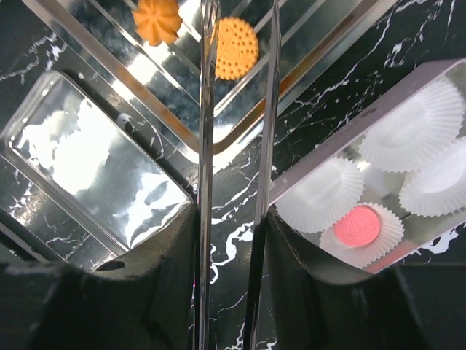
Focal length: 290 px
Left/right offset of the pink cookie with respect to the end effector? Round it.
Approximately 0.12 meters to the right.
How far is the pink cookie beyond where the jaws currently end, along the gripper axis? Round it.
About 0.07 meters.
